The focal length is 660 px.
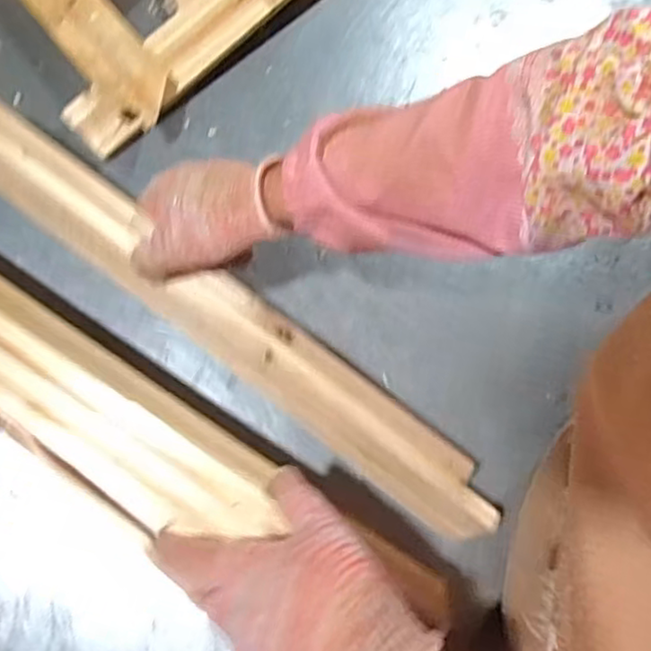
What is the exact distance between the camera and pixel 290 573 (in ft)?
1.205

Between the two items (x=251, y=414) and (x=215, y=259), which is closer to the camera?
(x=215, y=259)

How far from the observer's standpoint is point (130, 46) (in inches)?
22.87

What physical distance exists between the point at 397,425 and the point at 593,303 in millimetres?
234

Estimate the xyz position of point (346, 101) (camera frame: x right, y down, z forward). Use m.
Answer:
(0.021, -0.222, 0.646)

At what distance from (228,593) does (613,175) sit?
0.291 m

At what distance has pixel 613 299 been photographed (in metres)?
0.608

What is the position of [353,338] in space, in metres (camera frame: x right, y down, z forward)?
(0.024, 0.010, 0.586)

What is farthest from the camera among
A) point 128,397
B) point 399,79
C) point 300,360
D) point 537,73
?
point 399,79

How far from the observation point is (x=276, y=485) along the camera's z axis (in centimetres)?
42.1

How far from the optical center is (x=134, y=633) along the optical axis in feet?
1.733

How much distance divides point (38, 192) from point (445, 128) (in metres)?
0.320

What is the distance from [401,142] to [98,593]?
41.6 centimetres

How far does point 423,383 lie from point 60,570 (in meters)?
0.331

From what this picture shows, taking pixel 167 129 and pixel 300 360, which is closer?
pixel 300 360

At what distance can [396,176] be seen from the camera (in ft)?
1.318

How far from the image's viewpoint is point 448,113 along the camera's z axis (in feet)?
1.267

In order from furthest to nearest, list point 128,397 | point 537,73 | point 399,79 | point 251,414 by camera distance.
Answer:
point 399,79 > point 251,414 > point 128,397 > point 537,73

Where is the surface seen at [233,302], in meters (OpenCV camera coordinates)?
(-0.069, -0.018, 0.496)

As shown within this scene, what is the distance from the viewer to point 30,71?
60.7cm

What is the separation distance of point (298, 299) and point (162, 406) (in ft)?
0.585

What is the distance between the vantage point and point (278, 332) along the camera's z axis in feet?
1.632
